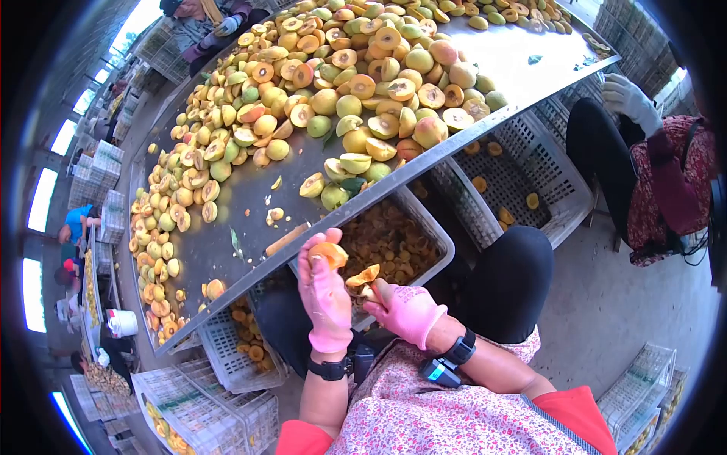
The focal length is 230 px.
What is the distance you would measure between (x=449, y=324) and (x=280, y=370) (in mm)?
516

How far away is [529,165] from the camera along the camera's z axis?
2.197 feet

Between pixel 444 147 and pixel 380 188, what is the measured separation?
0.449 ft

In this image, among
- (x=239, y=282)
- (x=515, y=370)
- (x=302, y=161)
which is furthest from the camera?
(x=302, y=161)

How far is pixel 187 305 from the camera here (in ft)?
1.700

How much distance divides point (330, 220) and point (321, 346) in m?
0.208

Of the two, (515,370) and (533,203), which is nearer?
(515,370)

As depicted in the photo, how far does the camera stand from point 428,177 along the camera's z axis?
2.614 feet

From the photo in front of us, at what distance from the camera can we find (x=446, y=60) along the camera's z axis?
1.274 feet

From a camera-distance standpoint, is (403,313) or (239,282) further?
(239,282)

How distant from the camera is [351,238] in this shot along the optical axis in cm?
80.8

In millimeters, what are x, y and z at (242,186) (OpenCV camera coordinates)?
(-338, -123, 533)

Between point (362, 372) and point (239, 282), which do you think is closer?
point (362, 372)

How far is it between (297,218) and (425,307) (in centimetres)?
30.8

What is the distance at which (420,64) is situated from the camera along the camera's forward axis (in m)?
0.397

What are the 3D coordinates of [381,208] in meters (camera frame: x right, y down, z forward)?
(0.032, -0.087, 0.786)

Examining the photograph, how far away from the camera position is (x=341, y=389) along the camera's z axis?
0.327m

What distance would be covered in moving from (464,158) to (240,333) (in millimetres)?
1152

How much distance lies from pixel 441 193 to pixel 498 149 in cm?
28.9

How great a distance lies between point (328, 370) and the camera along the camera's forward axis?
312 mm

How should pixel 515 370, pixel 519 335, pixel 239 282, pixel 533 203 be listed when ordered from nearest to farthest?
pixel 515 370
pixel 519 335
pixel 239 282
pixel 533 203

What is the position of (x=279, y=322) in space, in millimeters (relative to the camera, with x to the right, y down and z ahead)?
(-184, 175, 415)

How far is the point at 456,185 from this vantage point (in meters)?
0.654
